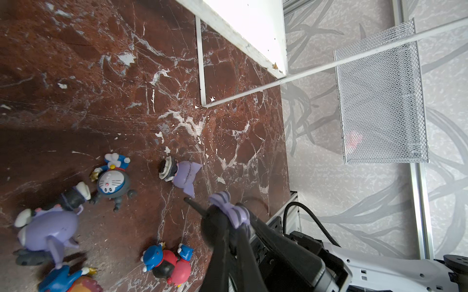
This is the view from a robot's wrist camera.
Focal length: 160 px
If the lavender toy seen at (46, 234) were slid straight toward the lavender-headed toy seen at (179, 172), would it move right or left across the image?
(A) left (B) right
B
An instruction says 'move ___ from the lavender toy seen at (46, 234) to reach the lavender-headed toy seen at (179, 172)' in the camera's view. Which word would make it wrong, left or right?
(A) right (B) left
B
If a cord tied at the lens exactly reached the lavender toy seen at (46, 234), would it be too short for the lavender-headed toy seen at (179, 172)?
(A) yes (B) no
A
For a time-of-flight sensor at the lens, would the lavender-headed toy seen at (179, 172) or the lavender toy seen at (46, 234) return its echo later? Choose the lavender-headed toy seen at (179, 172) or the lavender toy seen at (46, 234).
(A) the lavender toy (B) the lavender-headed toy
B
